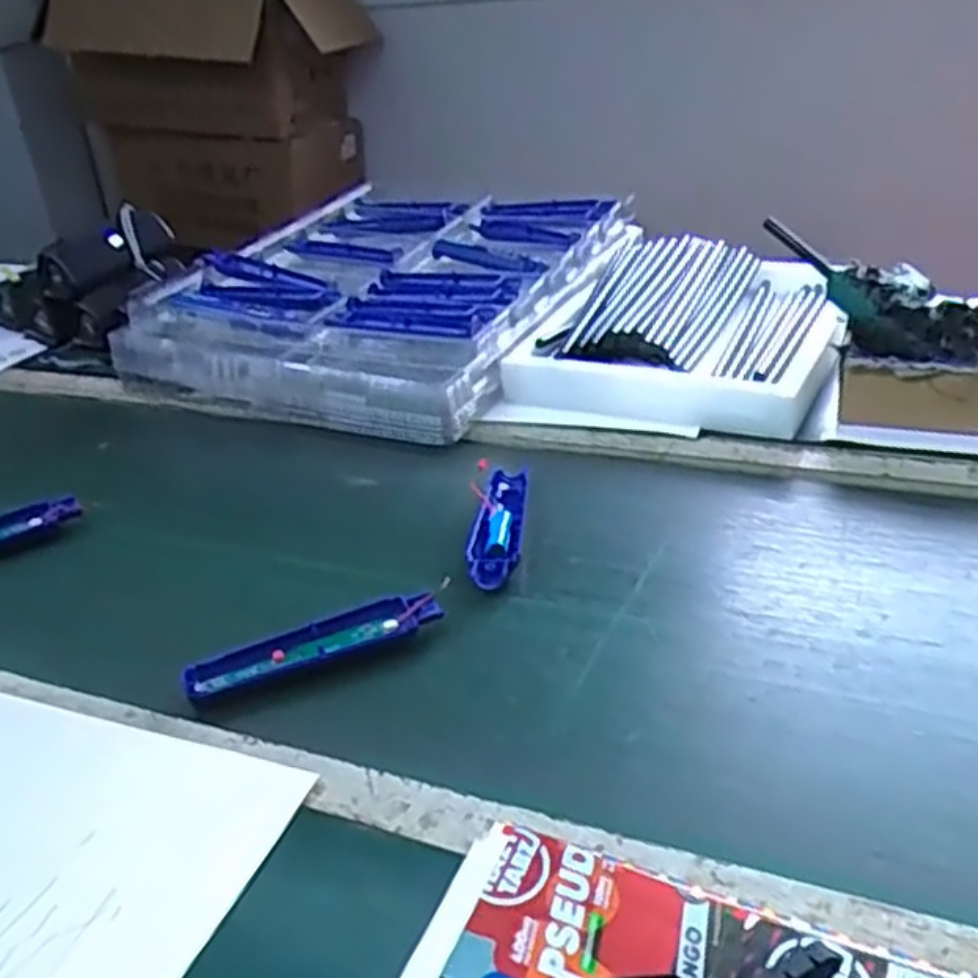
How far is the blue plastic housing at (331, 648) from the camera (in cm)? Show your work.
Edges: (182, 688), (440, 603)
Physical span: about 18.0 cm
Apparent span = sqrt((440 - 182)^2 + (688 - 603)^2) = 272 px
Focal length: about 960 px
Depth = focal length * physical span / apparent span = 960 * 18.0 / 272 = 63.5 cm
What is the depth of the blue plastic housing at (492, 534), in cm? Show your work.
Edges: (504, 470), (487, 593)
Physical span: about 9.7 cm
Apparent span = sqrt((504 - 487)^2 + (593 - 470)^2) = 124 px
Depth = focal length * physical span / apparent span = 960 * 9.7 / 124 = 75.1 cm
